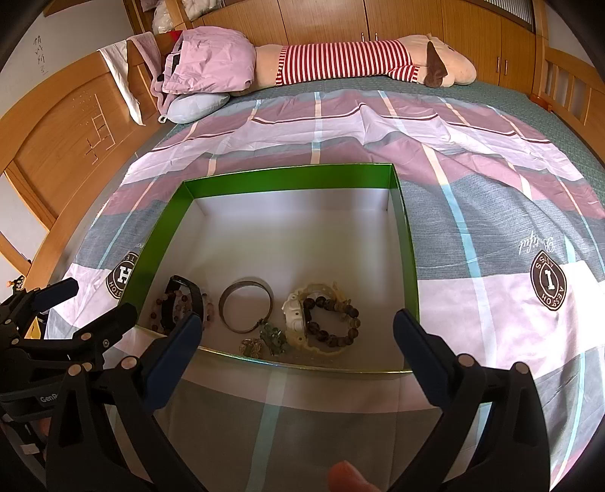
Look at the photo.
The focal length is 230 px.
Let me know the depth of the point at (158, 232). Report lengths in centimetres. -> roughly 25.0 centimetres
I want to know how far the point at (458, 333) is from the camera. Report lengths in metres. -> roughly 0.178 metres
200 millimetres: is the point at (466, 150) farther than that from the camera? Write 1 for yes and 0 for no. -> 1
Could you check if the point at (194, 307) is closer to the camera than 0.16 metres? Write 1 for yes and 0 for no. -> 0
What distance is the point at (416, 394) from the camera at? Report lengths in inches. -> roughly 6.2 inches
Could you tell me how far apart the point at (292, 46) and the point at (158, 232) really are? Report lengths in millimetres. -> roughly 922 millimetres
